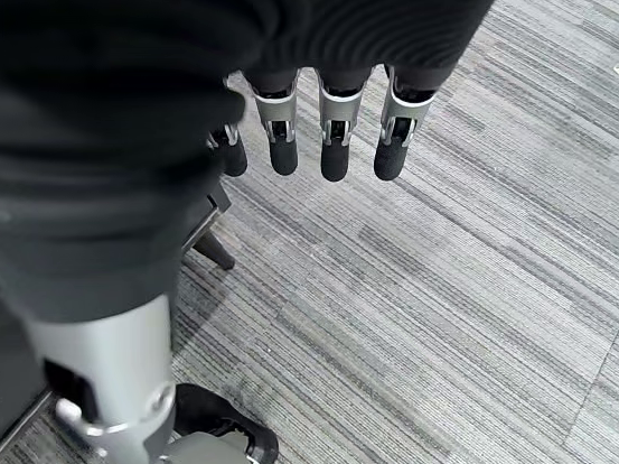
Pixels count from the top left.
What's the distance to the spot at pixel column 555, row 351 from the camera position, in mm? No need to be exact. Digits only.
555

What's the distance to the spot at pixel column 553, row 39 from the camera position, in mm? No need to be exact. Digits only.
791

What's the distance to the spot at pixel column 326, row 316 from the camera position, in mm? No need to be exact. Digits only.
575

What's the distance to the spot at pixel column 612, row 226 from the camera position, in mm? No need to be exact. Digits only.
631

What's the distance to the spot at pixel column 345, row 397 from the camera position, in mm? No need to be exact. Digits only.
530

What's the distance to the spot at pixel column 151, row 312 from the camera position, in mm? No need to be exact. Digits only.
79

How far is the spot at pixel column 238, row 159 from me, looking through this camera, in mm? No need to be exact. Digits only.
183

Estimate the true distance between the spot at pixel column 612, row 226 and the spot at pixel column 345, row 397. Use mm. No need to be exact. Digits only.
558

